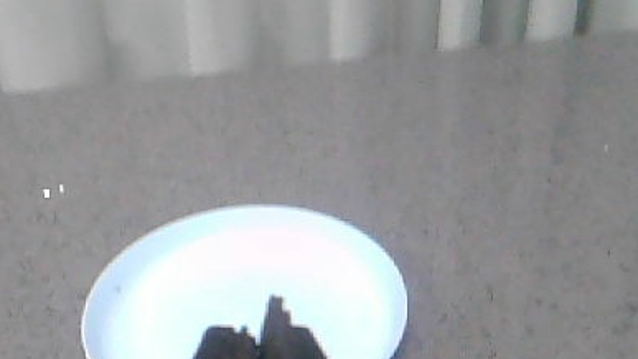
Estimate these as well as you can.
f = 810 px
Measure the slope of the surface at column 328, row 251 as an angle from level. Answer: approximately 37°
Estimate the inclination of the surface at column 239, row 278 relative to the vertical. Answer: approximately 88°
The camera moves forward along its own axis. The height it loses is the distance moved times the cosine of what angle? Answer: approximately 57°
